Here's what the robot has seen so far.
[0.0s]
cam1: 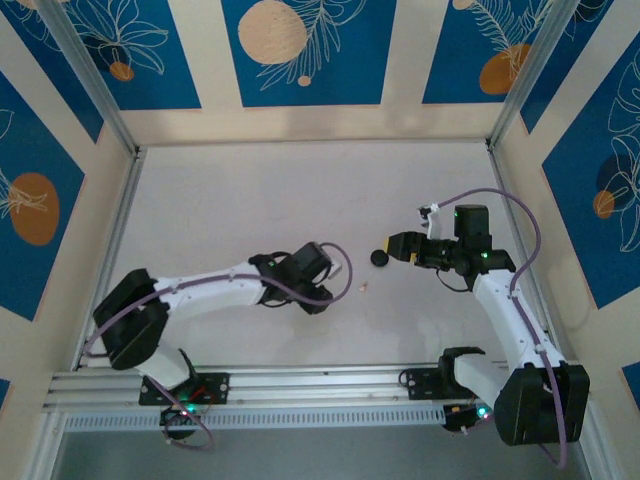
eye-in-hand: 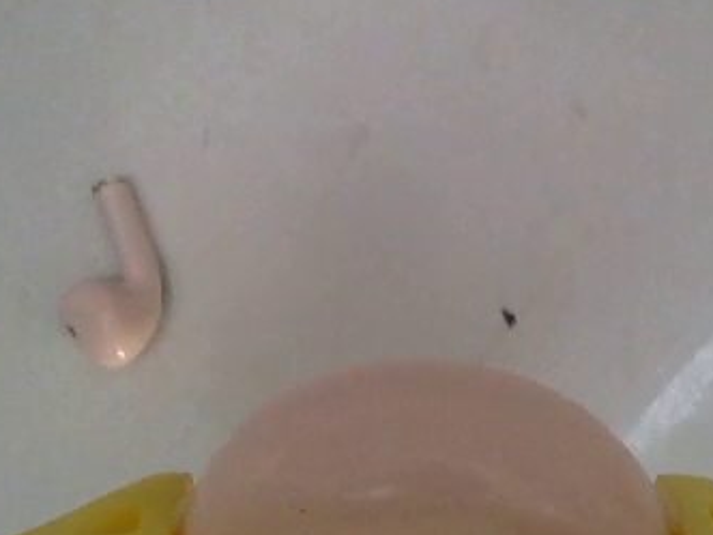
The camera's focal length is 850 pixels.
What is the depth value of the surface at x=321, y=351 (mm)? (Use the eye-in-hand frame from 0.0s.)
Around 157 millimeters.
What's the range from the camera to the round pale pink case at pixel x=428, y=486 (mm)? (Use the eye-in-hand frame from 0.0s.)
Around 69 millimeters.
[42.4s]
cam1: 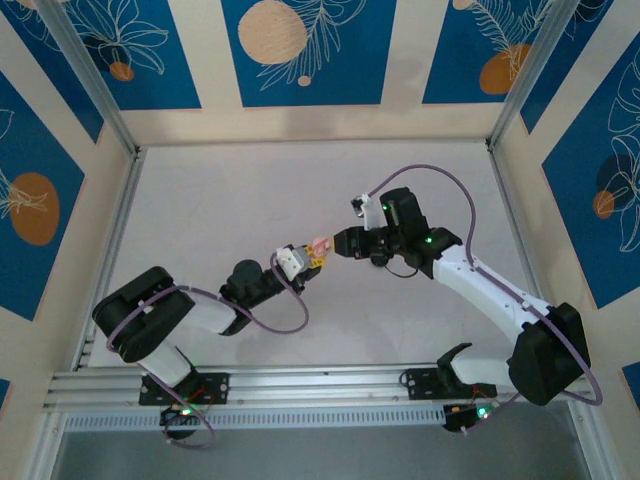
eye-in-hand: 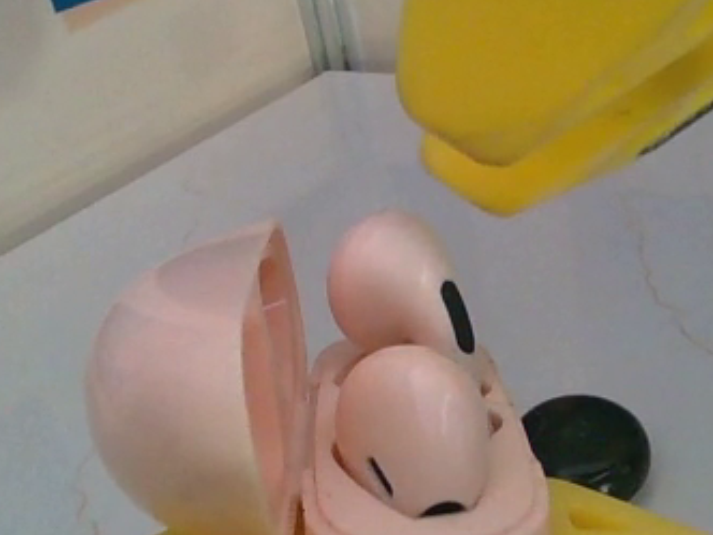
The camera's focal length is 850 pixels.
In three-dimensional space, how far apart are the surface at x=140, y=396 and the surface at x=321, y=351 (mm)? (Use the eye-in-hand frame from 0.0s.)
Around 33 millimeters.
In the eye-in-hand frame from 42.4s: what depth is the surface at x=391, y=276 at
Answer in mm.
Around 87 millimeters.
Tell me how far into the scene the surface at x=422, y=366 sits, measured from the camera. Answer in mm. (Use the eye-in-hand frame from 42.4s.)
Around 74 millimeters.
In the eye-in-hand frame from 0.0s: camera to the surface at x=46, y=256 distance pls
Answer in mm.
Around 156 millimeters.
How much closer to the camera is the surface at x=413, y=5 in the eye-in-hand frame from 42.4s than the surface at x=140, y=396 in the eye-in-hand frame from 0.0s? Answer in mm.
76 millimeters.
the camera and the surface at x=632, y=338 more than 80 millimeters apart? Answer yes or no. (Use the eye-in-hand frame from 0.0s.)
Yes.
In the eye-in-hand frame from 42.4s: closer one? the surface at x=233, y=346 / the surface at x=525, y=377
The surface at x=233, y=346.
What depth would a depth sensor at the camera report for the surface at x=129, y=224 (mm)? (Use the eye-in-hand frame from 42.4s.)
Around 579 millimeters.
